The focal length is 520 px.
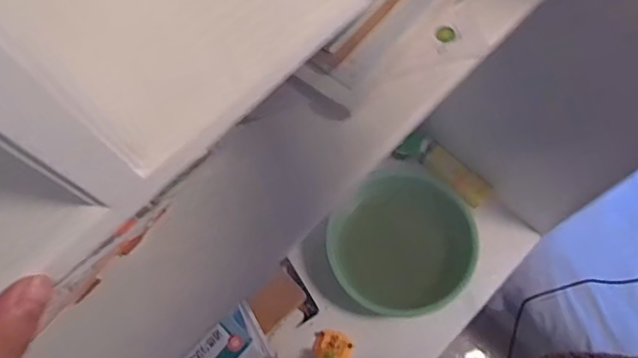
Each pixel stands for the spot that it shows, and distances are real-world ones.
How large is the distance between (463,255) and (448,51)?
60.3 centimetres

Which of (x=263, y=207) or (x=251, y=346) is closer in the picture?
(x=263, y=207)

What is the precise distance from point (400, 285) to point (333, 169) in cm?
60.9

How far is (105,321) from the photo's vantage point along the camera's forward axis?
1.462 ft

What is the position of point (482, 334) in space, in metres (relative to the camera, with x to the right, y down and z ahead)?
(0.426, 0.406, 1.356)

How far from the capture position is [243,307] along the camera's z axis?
3.100 ft

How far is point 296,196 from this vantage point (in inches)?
19.53

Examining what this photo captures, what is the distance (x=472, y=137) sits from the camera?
3.285ft

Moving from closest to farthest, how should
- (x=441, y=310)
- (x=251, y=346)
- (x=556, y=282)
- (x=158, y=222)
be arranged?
(x=158, y=222) < (x=251, y=346) < (x=441, y=310) < (x=556, y=282)

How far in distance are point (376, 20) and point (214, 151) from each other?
0.197m

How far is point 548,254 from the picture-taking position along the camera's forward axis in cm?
132.2

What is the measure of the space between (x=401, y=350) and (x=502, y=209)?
0.353 metres

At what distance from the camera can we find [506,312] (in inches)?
53.67

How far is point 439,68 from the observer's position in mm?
509

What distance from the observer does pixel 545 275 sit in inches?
51.95

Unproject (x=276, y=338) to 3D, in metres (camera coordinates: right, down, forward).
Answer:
(-0.079, 0.299, 0.973)

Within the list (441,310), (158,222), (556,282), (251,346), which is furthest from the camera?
(556,282)

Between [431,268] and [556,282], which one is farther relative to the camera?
[556,282]

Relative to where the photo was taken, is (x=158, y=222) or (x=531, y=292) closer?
(x=158, y=222)

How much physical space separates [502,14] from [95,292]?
1.530 ft

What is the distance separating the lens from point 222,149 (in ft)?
1.587

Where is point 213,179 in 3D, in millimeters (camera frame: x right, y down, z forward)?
(-98, 0, 479)

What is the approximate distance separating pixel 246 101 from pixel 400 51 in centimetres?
29.9
